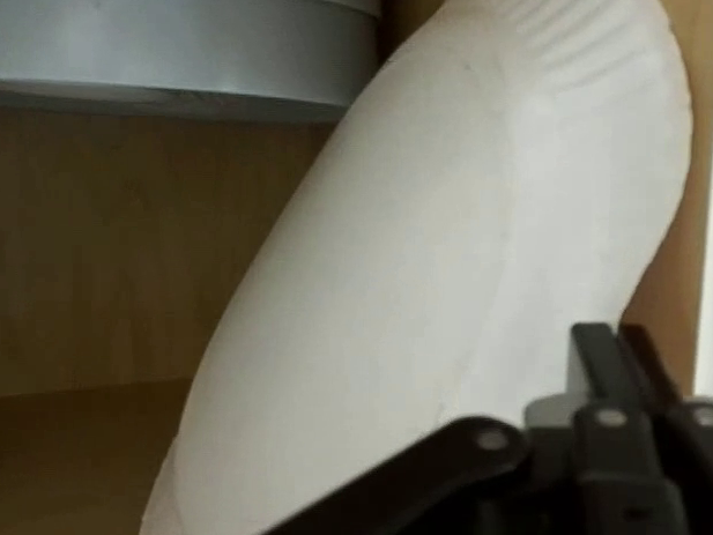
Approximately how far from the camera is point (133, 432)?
1.325ft

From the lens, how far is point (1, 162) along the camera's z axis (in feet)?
1.416

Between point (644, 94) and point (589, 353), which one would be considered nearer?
point (589, 353)

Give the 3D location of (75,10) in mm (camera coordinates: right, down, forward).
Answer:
(-79, -73, 251)

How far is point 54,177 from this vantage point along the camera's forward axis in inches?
17.31

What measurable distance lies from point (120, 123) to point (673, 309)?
1.099ft

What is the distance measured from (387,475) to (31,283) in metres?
0.381

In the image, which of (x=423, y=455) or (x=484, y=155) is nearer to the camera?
(x=423, y=455)

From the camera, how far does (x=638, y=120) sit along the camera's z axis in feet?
0.554

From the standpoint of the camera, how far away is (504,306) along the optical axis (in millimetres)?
174

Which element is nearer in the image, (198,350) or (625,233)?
(625,233)

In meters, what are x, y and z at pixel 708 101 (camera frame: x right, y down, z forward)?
(0.069, -0.033, 0.161)

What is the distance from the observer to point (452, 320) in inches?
6.98

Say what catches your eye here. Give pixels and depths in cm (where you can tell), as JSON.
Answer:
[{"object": "cupboard", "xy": [49, 262], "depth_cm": 45.0}, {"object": "white plate", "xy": [350, 320]}]

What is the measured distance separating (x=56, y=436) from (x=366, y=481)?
1.083 feet

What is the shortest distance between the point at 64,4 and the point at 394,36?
0.123m

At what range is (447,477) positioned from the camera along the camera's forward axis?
10.7cm

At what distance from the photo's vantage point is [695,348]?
167 mm
